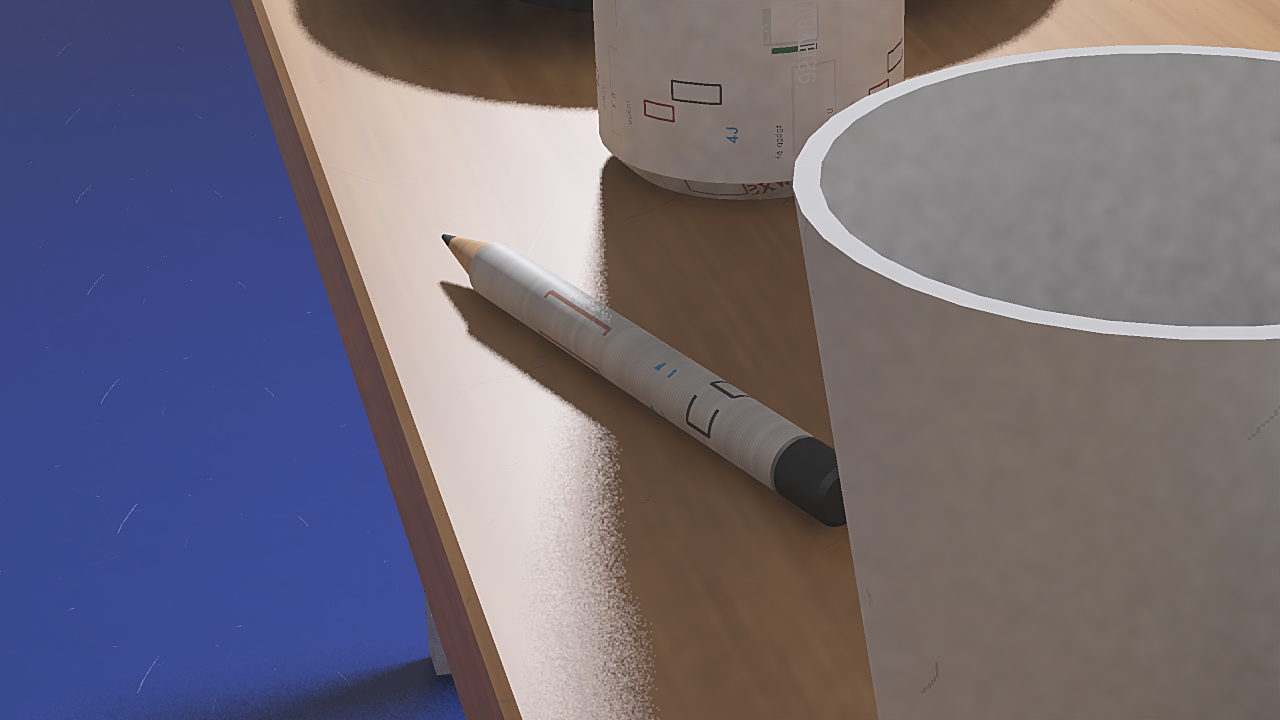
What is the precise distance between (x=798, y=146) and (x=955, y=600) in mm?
252

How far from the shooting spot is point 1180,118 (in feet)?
1.090

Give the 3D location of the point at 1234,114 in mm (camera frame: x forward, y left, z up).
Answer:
(330, -74, 31)

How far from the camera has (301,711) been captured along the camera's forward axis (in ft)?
6.764

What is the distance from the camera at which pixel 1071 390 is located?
0.865 feet

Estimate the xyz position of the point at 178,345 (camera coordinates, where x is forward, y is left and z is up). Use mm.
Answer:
(2672, 465, 15)

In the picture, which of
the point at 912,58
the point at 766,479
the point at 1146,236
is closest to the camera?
the point at 1146,236

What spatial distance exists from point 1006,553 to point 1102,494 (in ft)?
0.049

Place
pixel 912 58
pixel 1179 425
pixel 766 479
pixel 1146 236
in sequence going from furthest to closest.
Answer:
pixel 912 58 > pixel 766 479 > pixel 1146 236 > pixel 1179 425

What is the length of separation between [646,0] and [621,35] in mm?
12

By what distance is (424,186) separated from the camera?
554 millimetres

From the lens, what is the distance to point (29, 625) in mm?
2194

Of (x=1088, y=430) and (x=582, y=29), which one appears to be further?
(x=582, y=29)

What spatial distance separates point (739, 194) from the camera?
0.538 metres

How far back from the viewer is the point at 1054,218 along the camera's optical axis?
33.6cm

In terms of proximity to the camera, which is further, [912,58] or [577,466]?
[912,58]

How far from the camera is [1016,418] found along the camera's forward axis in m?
0.269

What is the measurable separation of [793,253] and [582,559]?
0.399 feet

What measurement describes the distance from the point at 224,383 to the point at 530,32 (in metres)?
1.988

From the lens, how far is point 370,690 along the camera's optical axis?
6.840 ft

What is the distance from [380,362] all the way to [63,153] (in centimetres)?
277.3

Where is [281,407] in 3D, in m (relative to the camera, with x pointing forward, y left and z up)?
(2.538, 0.343, -0.045)
